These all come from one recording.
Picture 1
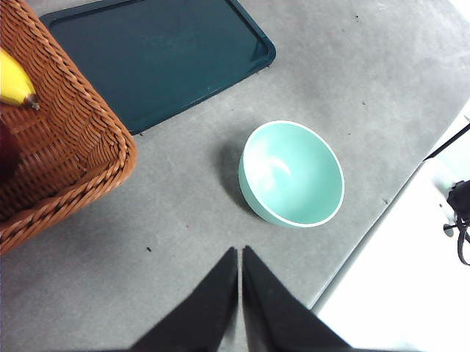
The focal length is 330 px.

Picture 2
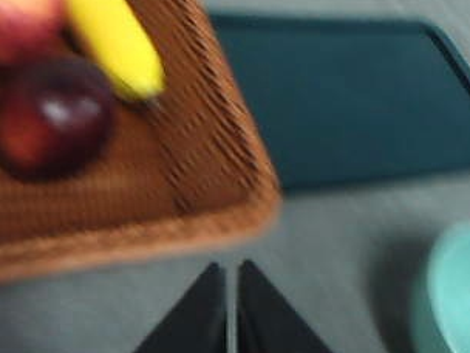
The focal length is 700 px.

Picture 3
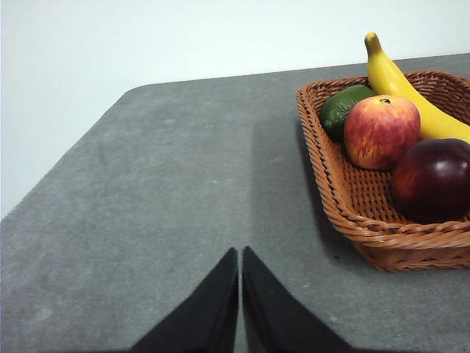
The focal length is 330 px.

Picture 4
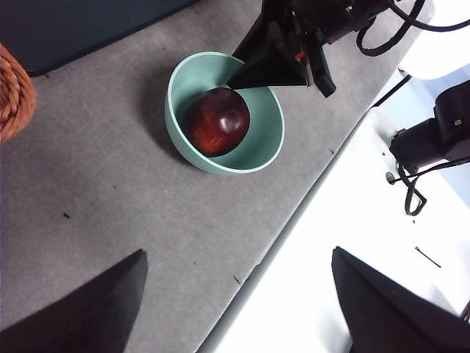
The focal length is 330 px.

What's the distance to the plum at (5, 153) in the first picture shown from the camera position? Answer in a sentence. The plum at (5, 153) in the first picture shown sits about 10.0 in away.
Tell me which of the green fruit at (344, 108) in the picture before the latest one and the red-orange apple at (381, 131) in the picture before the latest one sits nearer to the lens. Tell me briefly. Should be the red-orange apple.
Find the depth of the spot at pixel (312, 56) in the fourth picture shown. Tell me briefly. 11.6 in, roughly.
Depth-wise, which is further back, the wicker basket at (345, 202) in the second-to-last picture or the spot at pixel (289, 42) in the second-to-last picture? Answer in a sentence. The spot at pixel (289, 42) in the second-to-last picture is the more distant one.
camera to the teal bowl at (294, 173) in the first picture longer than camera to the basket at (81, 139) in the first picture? yep
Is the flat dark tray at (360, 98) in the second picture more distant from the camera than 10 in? yep
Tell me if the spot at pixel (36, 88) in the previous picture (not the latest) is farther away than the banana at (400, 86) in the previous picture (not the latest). yep
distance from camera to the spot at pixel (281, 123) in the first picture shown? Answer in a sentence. It's about 14.7 in away.
